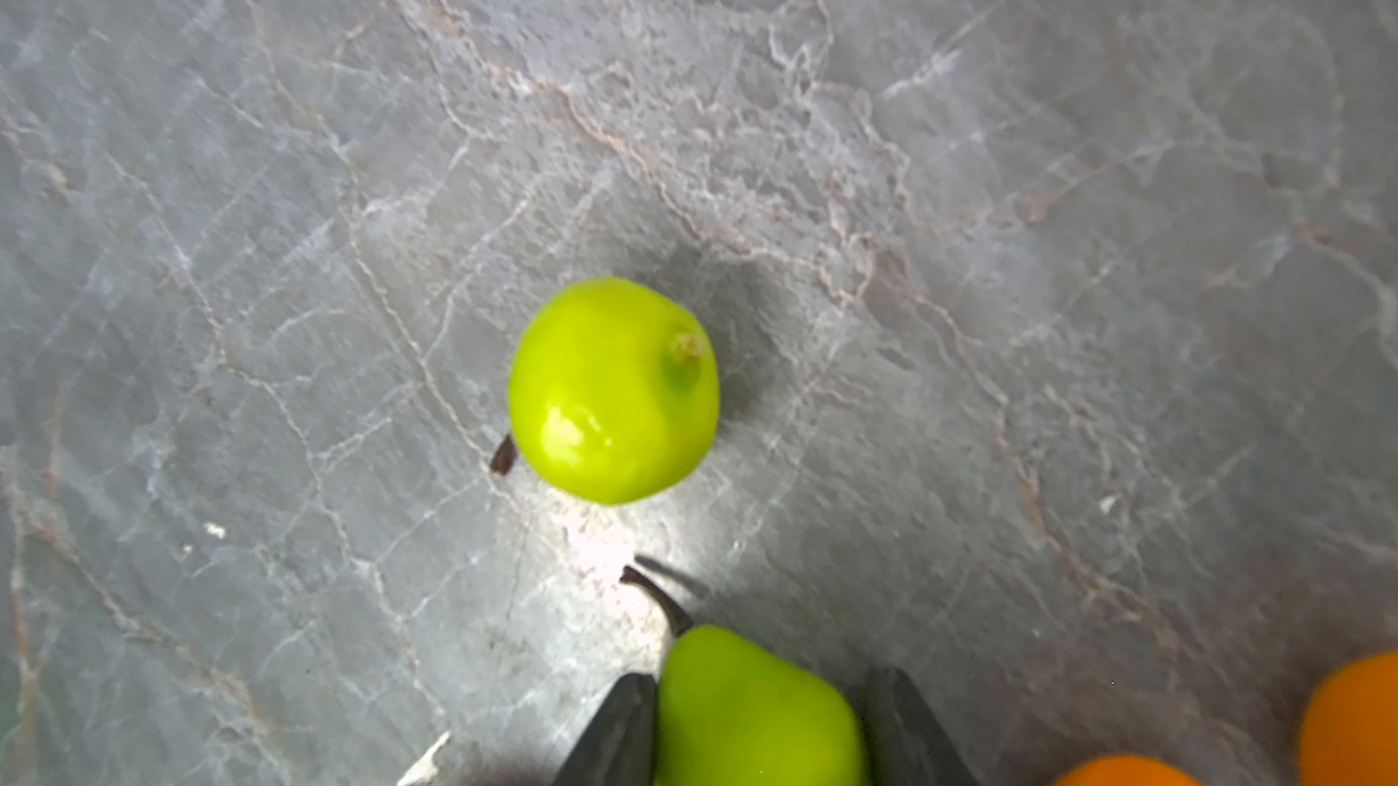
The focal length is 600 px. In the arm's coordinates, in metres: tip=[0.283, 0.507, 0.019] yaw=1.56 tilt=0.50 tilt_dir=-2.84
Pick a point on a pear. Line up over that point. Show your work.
Pear: at (755, 762)
Going straight down, the gripper lands at: (763, 701)
Gap right in the image ≈ 0.002 m
Gap up in the image ≈ 0.003 m
Image right, in the arm's axes = (cos(yaw), sin(yaw)) = (cos(1.56), sin(1.56)) = (0.011, 1.000)
Image up, in the arm's axes = (-sin(yaw), cos(yaw)) = (-1.000, 0.011)
Move = gap right · image right + gap up · image up = 0.002 · (0.011, 1.000) + 0.003 · (-1.000, 0.011) = (-0.003, 0.002) m
Goal = tip + move = (0.283, 0.507) + (-0.003, 0.002) = (0.280, 0.509) m
Distance to move = √((-0.003)² + 0.002²) = 0.004 m
Lined up already (within 0.02 m)? 0.004 < 0.02, so yes
